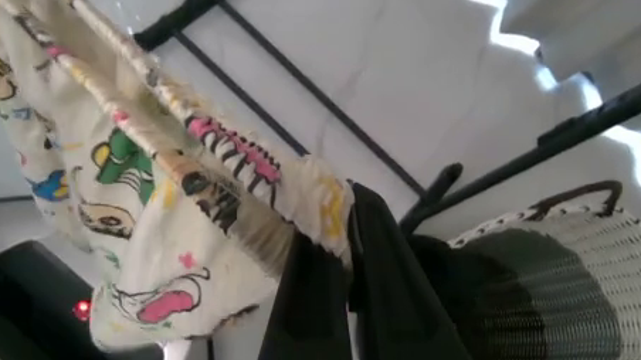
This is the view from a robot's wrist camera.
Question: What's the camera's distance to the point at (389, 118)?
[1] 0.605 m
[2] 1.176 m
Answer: [2]

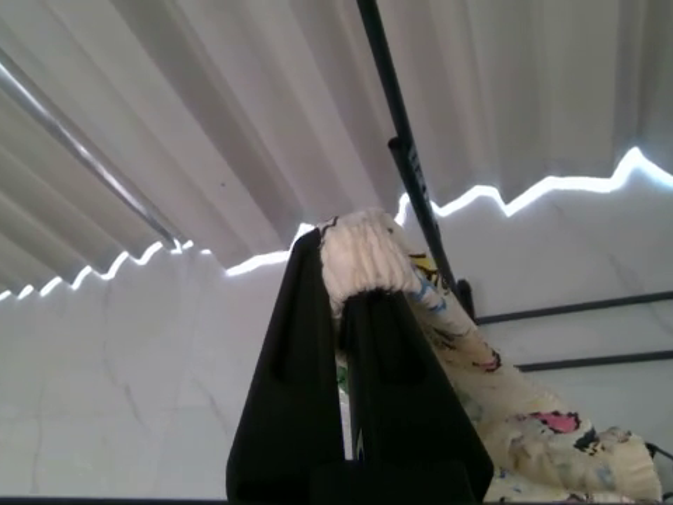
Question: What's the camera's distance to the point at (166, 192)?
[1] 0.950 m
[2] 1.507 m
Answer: [2]

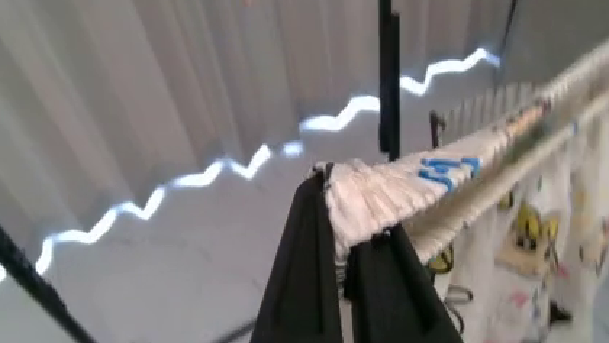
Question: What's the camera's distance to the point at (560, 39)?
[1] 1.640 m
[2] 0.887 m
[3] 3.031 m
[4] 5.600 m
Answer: [1]

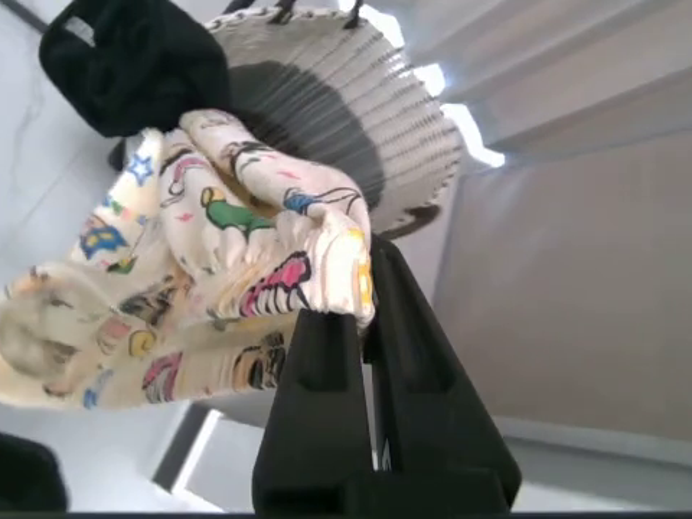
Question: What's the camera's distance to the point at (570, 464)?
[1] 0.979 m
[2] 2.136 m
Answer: [1]

